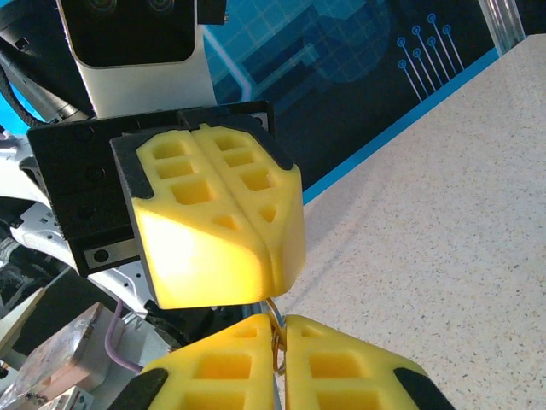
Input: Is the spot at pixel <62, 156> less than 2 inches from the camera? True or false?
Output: False.
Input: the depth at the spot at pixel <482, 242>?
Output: 15.0 inches.
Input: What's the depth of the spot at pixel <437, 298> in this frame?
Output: 14.4 inches.
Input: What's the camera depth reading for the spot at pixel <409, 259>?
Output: 17.0 inches.
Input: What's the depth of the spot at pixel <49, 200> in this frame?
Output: 4.8 inches.
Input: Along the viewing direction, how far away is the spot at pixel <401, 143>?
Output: 25.7 inches.
